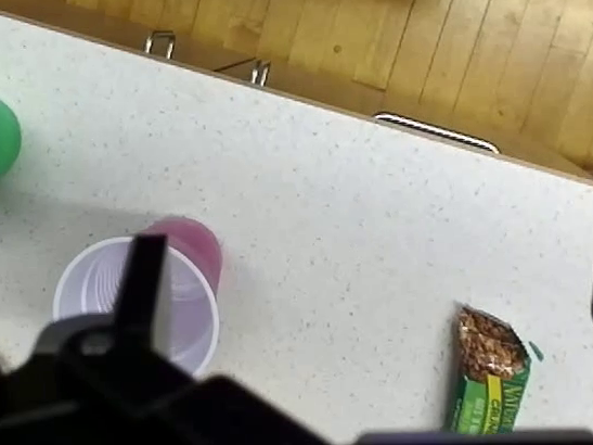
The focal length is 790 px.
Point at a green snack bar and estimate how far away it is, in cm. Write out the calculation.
Location: (490, 352)
Endpoints: (457, 369), (528, 372)
Size in the image = √((528 - 457)² + (372 - 369)²) = 71 px
Real size ≈ 4.4 cm
Depth = focal length · real size / size in the image = 790 · 4.4 / 71 = 49.0 cm
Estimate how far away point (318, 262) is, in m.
0.527
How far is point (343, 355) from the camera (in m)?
0.538
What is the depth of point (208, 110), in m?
0.516
